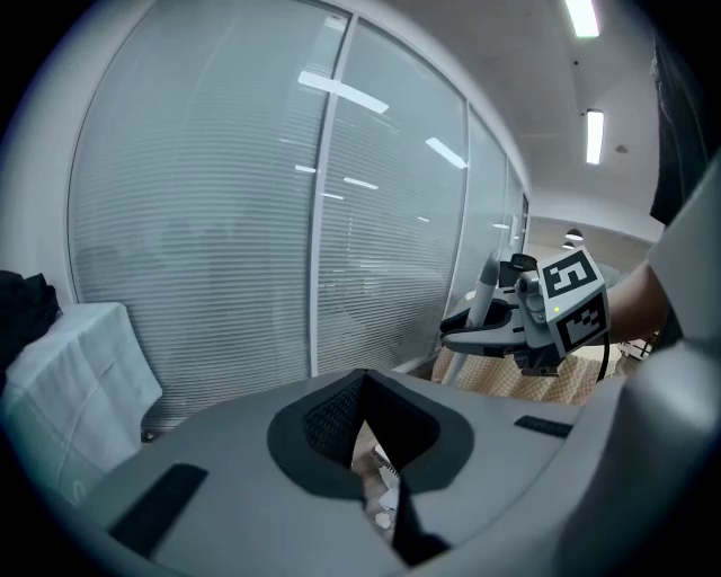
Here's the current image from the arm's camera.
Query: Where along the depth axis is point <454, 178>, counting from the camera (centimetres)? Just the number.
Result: 99.3
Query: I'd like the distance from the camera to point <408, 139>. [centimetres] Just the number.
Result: 72.9
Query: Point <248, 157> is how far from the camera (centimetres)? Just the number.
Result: 44.1
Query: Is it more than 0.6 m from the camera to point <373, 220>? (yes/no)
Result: yes
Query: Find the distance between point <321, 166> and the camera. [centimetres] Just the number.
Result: 57.6
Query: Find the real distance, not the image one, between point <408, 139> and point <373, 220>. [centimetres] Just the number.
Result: 51.5
